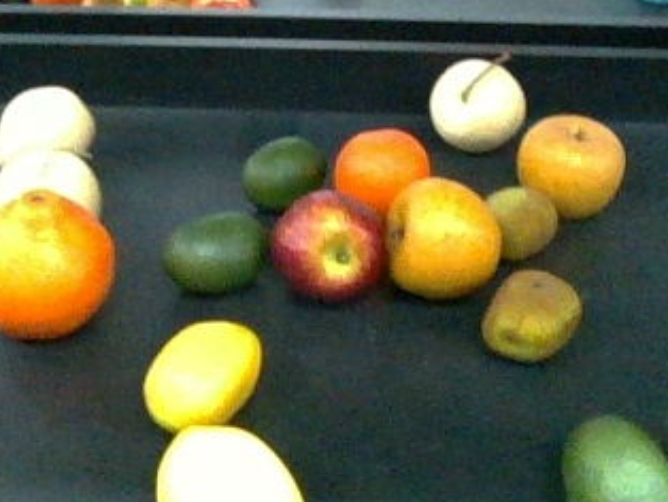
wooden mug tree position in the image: Not found
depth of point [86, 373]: 22.6 inches
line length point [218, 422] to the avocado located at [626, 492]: 9.2 inches
